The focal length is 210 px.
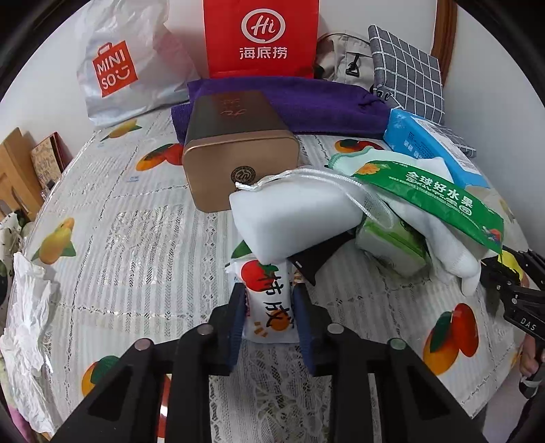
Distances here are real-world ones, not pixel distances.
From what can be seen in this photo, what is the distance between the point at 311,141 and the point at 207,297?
8.39 inches

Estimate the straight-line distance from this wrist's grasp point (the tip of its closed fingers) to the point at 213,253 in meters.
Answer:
0.047

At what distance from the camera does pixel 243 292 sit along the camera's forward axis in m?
0.109

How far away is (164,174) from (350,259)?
195 millimetres

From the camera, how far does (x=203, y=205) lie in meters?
0.158

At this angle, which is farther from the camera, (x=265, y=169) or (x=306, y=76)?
(x=306, y=76)

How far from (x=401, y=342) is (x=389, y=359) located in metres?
0.011

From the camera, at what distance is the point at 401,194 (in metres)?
0.115

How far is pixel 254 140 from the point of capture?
0.124m

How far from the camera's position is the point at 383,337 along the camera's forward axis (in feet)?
0.365

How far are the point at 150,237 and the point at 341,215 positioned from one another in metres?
0.143

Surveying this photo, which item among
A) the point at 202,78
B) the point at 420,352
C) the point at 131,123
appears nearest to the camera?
the point at 420,352

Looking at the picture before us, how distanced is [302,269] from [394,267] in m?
0.070

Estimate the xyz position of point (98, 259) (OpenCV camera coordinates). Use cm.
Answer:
(-14.5, 1.9, 13.4)

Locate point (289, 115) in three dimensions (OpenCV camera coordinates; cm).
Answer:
(2.4, -14.7, 22.2)

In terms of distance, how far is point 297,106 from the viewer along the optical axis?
21.8 cm

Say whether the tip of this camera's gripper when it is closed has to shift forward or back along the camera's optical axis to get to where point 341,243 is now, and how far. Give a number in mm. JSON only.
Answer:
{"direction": "forward", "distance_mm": 20}

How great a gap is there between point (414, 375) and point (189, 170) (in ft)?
0.531

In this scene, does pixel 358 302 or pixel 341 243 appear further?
pixel 341 243

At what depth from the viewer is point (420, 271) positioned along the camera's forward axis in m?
0.138

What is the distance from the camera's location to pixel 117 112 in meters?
0.276

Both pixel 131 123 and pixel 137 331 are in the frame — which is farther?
pixel 131 123

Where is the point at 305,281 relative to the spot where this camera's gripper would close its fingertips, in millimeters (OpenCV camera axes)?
(24, -6, 1)

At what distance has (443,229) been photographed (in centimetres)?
10.0

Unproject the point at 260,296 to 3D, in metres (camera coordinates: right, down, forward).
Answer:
(-0.005, 0.033, 0.112)

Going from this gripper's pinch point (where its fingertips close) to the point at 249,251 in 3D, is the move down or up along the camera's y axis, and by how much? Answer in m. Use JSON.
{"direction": "up", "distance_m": 0.024}

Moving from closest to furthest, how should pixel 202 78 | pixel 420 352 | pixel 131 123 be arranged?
pixel 420 352 → pixel 131 123 → pixel 202 78
